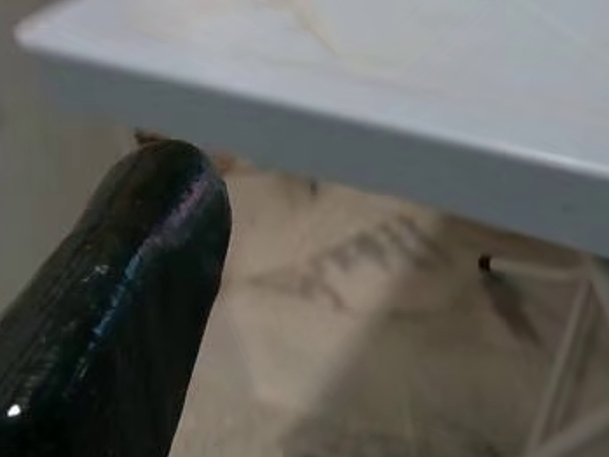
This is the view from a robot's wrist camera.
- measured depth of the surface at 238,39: 16 inches
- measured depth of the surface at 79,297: 3 inches
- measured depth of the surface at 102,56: 16 inches
